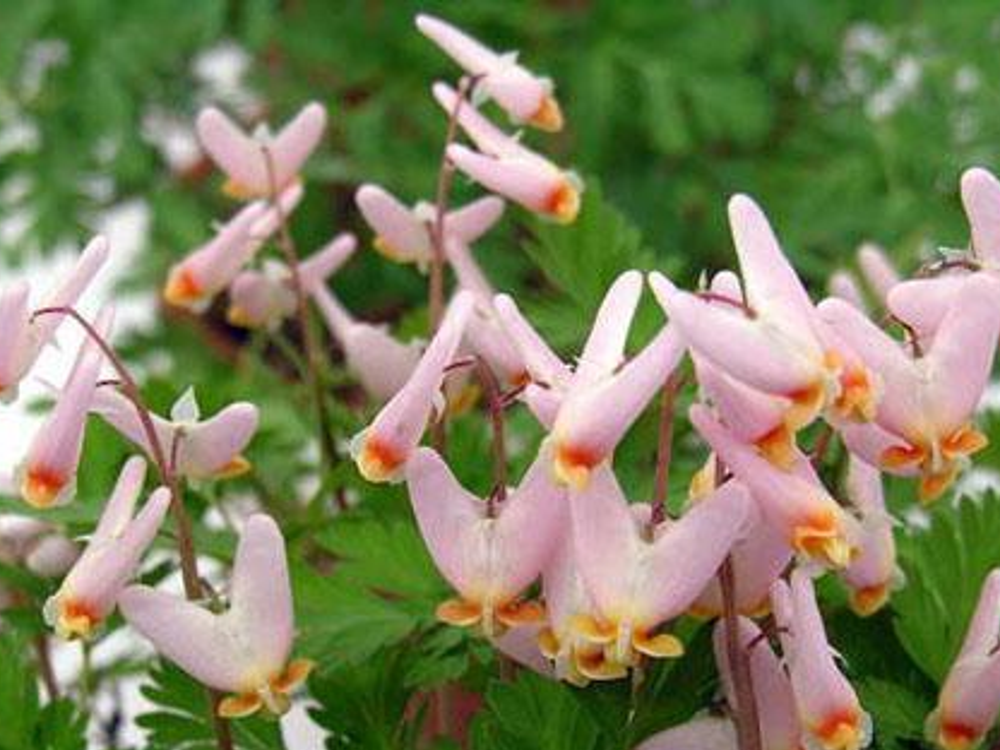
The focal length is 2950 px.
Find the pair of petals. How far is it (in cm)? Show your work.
Location: (231, 631)
Edges: (231, 715), (248, 518)
Size in the image = √((248 - 231)² + (715 - 518)²) = 198 px
Actual size ≈ 1.7 cm
Distance = focal length · actual size / size in the image = 2950 · 1.7 / 198 = 25.3 cm
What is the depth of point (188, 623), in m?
0.255
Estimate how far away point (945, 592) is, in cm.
28.0
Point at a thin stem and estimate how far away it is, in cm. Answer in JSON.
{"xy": [186, 554], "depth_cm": 26.2}
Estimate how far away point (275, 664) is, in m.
0.257
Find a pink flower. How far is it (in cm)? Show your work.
Location: (929, 385)
Edges: (919, 496), (962, 282)
Size in the image = √((962 - 919)² + (496 - 282)²) = 218 px
Actual size ≈ 1.8 cm
Distance = focal length · actual size / size in the image = 2950 · 1.8 / 218 = 24.4 cm
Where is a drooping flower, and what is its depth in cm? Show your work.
Location: (758, 320)
Edges: (729, 200), (811, 419)
Size in the image = √((811 - 729)² + (419 - 200)²) = 234 px
Actual size ≈ 1.8 cm
Distance = focal length · actual size / size in the image = 2950 · 1.8 / 234 = 22.7 cm
